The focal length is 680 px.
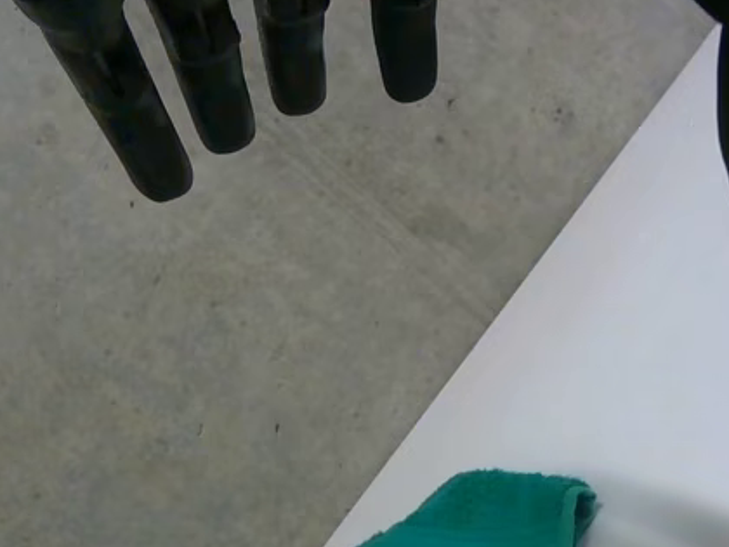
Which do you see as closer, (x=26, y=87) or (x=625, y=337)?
(x=625, y=337)

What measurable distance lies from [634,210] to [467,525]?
317 millimetres

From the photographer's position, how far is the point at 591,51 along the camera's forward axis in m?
0.72

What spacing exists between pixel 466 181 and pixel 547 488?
40.4cm

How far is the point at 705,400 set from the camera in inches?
11.50

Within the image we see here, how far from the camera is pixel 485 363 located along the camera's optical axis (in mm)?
584

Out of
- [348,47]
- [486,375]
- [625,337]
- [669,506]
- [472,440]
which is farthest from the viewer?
[348,47]

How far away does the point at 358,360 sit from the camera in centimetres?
63.0

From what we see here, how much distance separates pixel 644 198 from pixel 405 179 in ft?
0.73

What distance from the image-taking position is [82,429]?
574 millimetres

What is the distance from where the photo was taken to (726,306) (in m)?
0.33

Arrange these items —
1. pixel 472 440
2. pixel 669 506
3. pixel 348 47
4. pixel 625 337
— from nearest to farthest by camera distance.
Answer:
1. pixel 669 506
2. pixel 625 337
3. pixel 472 440
4. pixel 348 47

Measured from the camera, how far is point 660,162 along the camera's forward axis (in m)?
0.57

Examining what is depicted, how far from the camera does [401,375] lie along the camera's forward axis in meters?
0.64

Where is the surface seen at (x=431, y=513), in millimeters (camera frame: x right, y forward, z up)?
(37, 370, -134)

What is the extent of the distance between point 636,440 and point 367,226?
37.4cm

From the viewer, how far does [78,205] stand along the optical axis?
23.31 inches

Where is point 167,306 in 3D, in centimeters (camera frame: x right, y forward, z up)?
(-16.8, 59.9, -2.9)

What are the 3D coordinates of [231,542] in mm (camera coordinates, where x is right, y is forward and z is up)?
(-116, 589, -236)

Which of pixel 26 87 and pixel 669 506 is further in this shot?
pixel 26 87

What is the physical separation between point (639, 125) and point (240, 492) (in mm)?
549

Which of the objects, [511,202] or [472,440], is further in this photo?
[511,202]

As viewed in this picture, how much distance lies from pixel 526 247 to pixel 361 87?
22.2 cm
